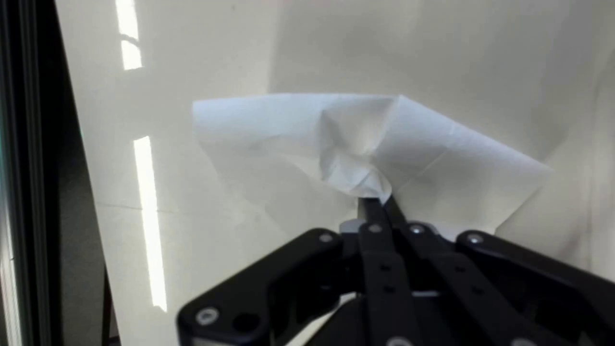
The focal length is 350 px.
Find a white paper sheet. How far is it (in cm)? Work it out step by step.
Location: (308, 150)
Opposite edges: (213, 163), (548, 168)
Size in pixels = √((548 - 213)² + (168 - 163)²) = 335 px
True size ≈ 16.5 cm
Distance = focal length · true size / size in pixels = 350 · 16.5 / 335 = 17.2 cm
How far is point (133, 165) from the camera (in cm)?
18.3
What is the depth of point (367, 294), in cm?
8.7
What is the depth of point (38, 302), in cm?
35.2
